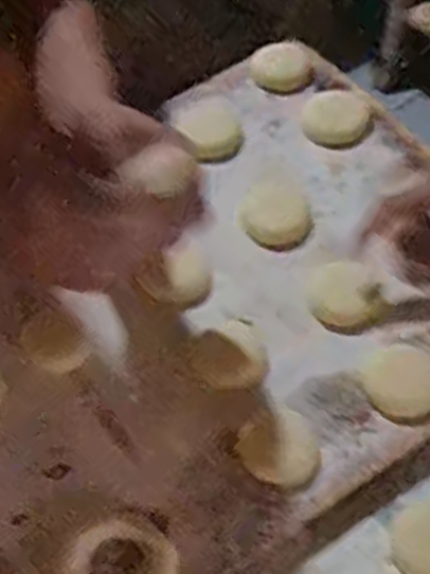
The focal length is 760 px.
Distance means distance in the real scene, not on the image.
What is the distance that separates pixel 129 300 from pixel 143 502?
0.174 meters

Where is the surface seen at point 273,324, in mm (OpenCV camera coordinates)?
(50, 34, 671)

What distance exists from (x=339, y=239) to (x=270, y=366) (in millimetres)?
142

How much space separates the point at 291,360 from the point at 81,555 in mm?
241

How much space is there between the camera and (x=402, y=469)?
0.587m

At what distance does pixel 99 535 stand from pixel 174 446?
93mm

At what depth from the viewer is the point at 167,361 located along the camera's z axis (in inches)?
24.88

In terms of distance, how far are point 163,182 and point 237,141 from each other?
0.979 ft

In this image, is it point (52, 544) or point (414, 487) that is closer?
point (52, 544)

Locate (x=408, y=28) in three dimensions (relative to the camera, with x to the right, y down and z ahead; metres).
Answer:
(0.489, -0.649, 2.175)

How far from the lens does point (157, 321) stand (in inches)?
25.38

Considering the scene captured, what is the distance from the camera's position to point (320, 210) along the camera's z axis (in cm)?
73.1

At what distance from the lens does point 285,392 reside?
626 millimetres

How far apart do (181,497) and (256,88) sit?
16.71 inches

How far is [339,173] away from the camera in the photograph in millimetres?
746

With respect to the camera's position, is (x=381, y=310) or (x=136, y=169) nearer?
(x=136, y=169)

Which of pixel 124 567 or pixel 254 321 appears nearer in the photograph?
pixel 124 567

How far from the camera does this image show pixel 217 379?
625 mm

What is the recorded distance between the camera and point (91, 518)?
0.544 m

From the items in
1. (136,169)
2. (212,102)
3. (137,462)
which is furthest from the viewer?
(212,102)

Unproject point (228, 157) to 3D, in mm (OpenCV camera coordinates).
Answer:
(11, -121, 768)

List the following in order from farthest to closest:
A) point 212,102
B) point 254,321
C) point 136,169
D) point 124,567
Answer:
point 212,102 → point 254,321 → point 124,567 → point 136,169

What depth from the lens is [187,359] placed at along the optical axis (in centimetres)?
63.6
